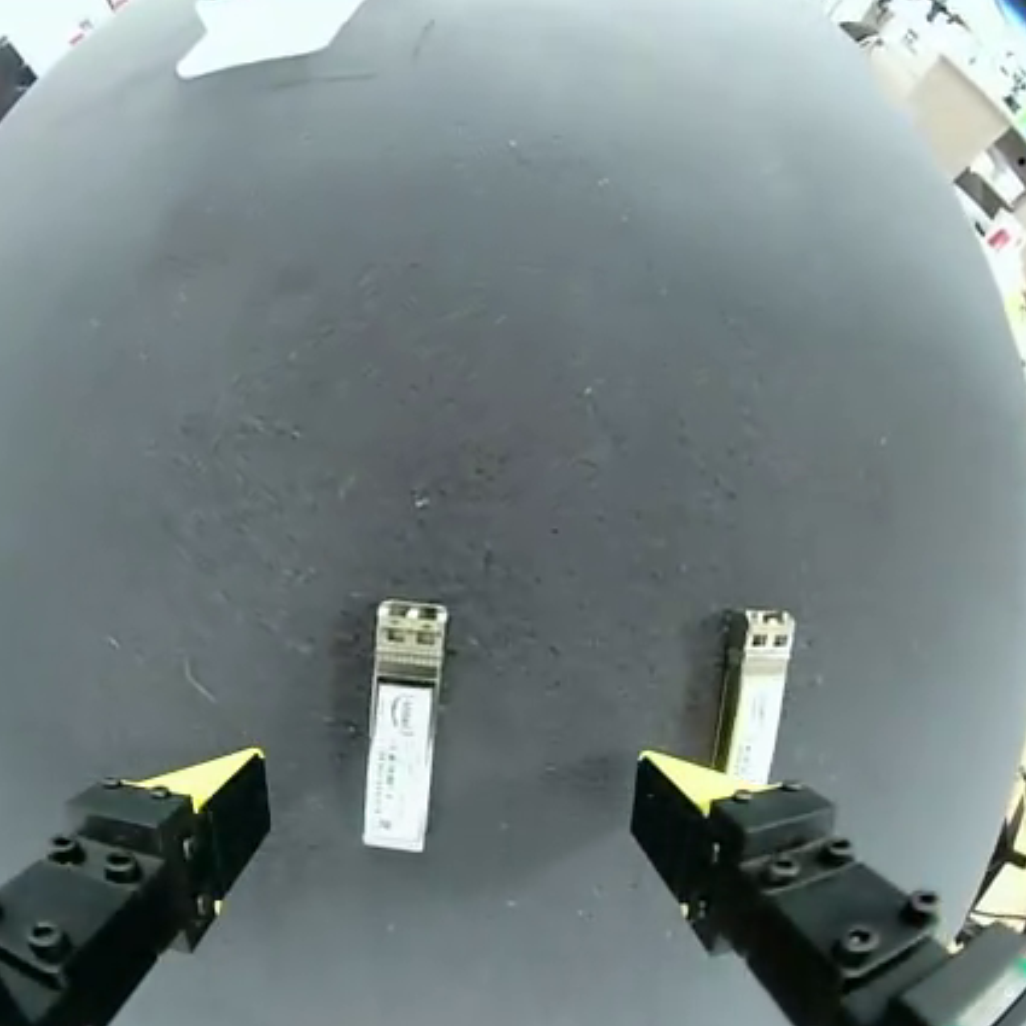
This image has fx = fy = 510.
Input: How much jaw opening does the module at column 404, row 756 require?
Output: 1.4 centimetres.
